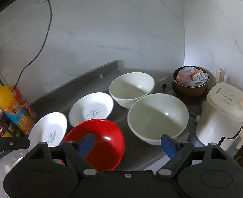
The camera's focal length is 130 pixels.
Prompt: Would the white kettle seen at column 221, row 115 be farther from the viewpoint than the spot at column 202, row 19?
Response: no

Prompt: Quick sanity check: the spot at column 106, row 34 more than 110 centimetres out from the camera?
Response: no

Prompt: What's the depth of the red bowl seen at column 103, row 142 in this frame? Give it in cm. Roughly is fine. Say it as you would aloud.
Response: thirty-four centimetres

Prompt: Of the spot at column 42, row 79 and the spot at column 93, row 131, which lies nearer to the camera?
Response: the spot at column 93, row 131

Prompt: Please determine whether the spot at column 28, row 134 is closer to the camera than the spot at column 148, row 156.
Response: no

